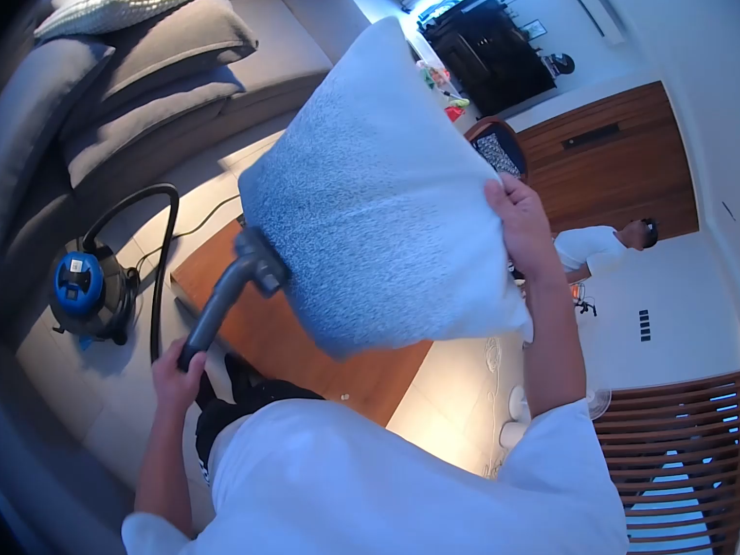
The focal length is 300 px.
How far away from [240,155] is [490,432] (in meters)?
2.77

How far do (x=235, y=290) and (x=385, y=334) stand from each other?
0.736 ft

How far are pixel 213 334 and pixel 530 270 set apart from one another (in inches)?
17.28

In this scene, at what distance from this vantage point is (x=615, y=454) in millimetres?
1877

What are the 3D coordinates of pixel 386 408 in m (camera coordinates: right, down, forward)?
(0.061, 0.550, 1.170)

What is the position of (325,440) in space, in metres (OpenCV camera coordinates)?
(-0.053, 0.180, 0.294)

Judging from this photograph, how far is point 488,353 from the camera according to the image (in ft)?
8.02

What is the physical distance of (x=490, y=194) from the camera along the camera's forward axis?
0.992 ft

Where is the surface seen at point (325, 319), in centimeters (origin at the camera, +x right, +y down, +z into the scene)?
(-6.6, 6.2, 43.9)

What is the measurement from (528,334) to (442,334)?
0.11 meters

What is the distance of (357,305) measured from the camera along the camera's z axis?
0.40 m

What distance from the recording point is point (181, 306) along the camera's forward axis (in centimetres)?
110.3

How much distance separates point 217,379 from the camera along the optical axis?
3.664 ft

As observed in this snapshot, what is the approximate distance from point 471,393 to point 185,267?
215.5cm

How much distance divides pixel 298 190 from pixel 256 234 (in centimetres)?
10.6

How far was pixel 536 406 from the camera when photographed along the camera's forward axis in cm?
34.8

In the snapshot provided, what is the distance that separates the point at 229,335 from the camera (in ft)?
2.81

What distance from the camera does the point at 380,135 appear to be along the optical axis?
12.09 inches
